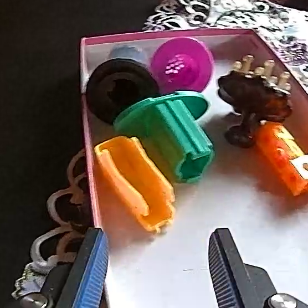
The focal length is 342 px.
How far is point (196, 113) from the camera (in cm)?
27.2
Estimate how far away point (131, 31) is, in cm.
40.6
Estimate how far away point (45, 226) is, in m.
0.22
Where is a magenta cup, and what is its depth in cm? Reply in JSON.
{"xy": [182, 65], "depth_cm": 30.0}
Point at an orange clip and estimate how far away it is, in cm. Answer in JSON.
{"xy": [135, 184], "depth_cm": 21.8}
